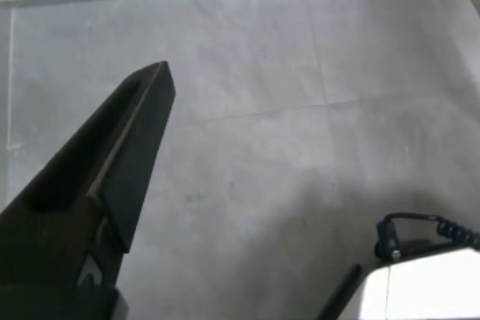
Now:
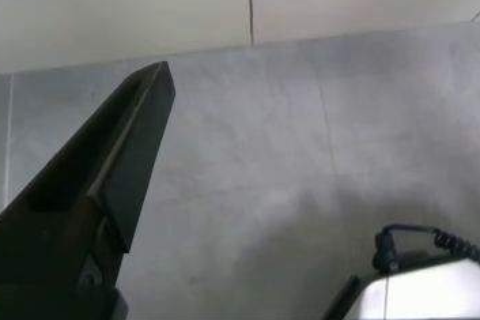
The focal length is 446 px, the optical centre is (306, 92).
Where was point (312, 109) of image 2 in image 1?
[303, 44]
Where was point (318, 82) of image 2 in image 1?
[309, 18]
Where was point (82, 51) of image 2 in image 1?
out of view
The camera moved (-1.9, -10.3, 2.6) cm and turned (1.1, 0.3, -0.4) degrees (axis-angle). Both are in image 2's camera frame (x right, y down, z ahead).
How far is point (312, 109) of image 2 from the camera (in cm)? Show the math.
In image 1: (303, 44)
Lens distortion: small
Without the rotation = (303, 44) rotated by (-1.1, -0.3, 0.4) degrees = (301, 53)
Shift in y = 53 - 109 = -56 px
Pixels from centre = 53 - 92 = -39 px
Depth = (focal length · move down - pixels from centre · move ahead) / shift = (446 · (-10.3) - (-39) · 2.6) / (-56) = (-4593.8 - (-101.4)) / (-56) = -4492.4 / (-56) = 80.2 cm
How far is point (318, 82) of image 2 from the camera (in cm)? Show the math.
In image 1: (309, 18)
Lens distortion: small
Without the rotation = (309, 18) rotated by (-1.1, -0.3, 0.4) degrees = (307, 27)
Shift in y = 27 - 82 = -55 px
Pixels from centre = 27 - 92 = -65 px
Depth = (focal length · move down - pixels from centre · move ahead) / shift = (446 · (-10.3) - (-65) · 2.6) / (-55) = (-4593.8 - (-169)) / (-55) = -4424.8 / (-55) = 80.5 cm
